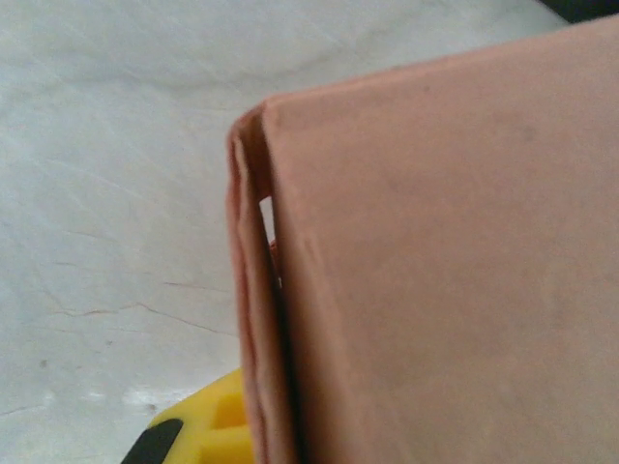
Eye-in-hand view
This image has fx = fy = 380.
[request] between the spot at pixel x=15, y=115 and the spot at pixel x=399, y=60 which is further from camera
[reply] spot at pixel x=399, y=60
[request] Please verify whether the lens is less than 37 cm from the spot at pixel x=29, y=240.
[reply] Yes.
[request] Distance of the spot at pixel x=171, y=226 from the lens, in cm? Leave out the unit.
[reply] 20.6
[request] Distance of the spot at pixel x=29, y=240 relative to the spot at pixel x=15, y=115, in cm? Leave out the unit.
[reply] 6.1
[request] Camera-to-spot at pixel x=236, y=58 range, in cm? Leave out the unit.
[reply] 20.6
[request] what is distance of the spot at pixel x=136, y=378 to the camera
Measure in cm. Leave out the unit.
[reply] 21.0
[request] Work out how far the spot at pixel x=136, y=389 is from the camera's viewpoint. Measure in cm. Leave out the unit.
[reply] 21.0
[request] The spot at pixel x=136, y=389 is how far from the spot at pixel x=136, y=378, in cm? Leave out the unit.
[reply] 0.6
